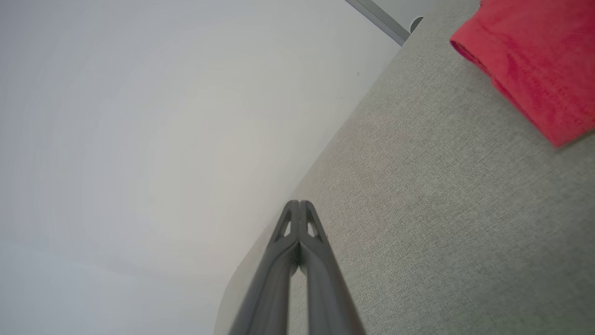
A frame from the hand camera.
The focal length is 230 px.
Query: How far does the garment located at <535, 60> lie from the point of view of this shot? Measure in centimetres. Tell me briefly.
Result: Roughly 12.0 centimetres.
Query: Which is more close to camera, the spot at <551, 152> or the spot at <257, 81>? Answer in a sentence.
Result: It's the spot at <551, 152>.
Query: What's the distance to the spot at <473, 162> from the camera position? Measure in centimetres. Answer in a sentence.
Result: I'd say 15.8 centimetres.
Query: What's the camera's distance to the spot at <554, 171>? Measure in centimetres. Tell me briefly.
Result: 11.7 centimetres, roughly.
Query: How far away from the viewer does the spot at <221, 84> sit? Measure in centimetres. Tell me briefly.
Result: Around 52.3 centimetres.
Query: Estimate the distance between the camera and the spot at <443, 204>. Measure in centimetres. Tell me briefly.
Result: 16.5 centimetres, roughly.
